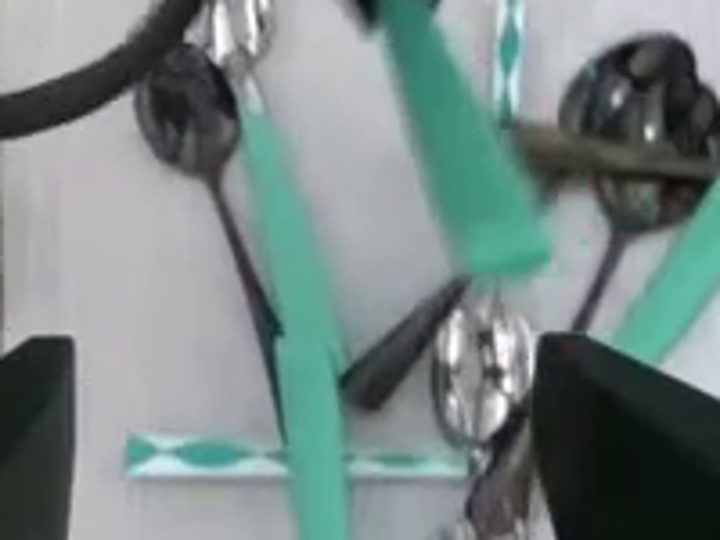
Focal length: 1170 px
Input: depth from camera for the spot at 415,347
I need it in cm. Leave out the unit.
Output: 41.1
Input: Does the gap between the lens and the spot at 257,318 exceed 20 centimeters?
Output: yes
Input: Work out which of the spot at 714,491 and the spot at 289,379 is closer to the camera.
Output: spot at 714,491
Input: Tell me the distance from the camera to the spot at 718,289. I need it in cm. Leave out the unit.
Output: 41.0
